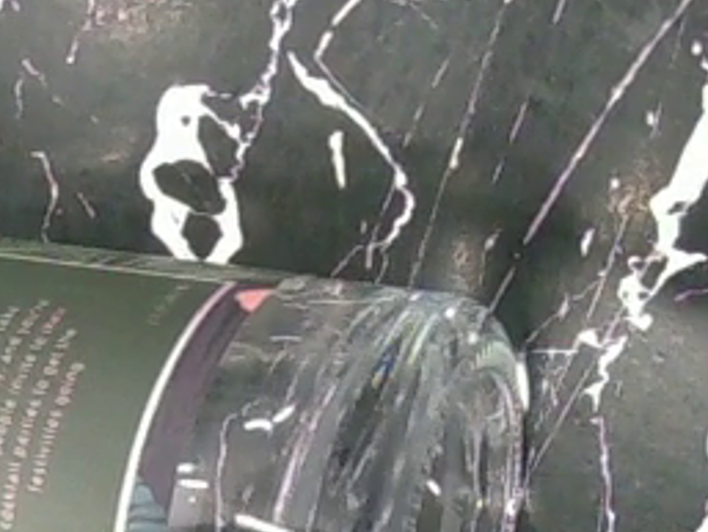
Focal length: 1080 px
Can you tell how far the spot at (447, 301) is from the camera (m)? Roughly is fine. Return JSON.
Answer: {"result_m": 0.18}
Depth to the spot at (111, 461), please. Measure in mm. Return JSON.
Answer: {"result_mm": 157}
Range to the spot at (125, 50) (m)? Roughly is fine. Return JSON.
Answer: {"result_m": 0.23}
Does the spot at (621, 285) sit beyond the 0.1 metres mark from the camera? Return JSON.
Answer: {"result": true}
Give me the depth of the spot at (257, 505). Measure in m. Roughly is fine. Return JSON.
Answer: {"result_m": 0.15}
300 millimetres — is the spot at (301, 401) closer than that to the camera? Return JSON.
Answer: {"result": true}
